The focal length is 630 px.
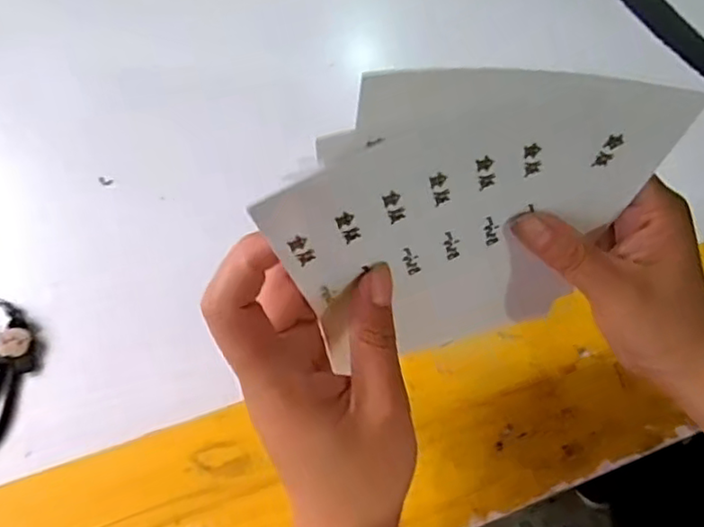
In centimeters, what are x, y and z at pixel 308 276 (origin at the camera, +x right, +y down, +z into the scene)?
(-1.6, 0.5, 25.6)

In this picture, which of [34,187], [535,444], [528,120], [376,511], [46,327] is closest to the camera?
[528,120]

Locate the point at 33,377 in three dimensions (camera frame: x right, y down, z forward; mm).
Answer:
(-181, 66, 403)

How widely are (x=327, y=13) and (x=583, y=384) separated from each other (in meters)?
0.39

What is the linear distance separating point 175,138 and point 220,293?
284mm

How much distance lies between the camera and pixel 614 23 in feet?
1.62

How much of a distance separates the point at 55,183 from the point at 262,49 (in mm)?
199

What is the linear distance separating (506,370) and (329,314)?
0.475 ft

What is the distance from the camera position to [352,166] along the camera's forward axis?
21.7cm

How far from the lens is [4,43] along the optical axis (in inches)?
20.71

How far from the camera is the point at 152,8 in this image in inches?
21.74

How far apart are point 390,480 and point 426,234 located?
0.333 feet

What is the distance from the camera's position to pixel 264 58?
0.55 meters

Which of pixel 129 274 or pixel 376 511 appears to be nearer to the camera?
pixel 376 511

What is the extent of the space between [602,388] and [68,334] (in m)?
0.32

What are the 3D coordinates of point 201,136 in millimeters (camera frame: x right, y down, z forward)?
(-108, -95, 489)

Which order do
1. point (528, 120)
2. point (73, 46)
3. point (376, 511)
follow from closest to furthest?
point (528, 120) → point (376, 511) → point (73, 46)

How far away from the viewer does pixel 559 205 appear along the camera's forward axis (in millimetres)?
266

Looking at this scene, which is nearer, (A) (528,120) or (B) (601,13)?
(A) (528,120)

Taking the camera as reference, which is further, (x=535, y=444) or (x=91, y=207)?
(x=91, y=207)

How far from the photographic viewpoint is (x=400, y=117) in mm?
207

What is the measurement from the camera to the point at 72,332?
41.4 centimetres

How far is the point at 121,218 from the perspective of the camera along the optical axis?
446 mm
